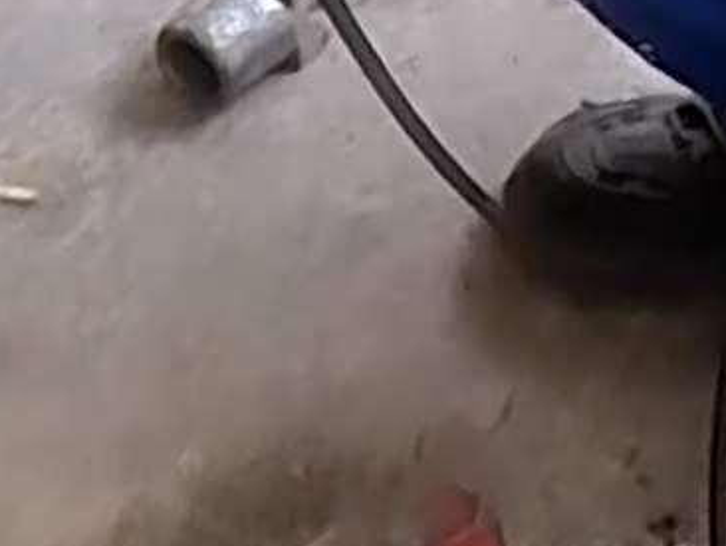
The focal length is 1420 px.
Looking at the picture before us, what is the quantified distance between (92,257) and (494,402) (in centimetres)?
19.6

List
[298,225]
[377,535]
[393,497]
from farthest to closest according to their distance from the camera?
[298,225] > [393,497] > [377,535]

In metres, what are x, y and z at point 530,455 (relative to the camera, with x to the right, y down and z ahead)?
(0.065, 0.070, 0.548)

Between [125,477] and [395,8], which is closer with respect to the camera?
[125,477]

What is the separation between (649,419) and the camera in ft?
1.828

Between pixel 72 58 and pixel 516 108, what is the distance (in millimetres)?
233

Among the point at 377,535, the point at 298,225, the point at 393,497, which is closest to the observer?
the point at 377,535

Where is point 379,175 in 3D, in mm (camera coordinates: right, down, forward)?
(8, -45, 662)

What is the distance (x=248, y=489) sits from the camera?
54.0 cm

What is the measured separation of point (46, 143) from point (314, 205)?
0.471ft

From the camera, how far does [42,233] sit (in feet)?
2.119

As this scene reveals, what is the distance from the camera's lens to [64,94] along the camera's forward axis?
0.722 metres

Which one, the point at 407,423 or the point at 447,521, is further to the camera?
the point at 407,423

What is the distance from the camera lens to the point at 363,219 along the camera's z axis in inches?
25.38

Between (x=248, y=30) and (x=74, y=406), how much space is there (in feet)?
0.707

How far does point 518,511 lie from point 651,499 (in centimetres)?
5.0

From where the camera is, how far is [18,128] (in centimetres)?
70.4

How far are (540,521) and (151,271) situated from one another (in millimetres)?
210

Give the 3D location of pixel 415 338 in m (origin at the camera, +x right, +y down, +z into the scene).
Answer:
(0.022, 0.027, 0.592)

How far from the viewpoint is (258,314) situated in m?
0.605

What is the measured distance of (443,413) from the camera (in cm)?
56.5

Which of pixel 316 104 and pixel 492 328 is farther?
pixel 316 104

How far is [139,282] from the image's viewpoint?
0.622m
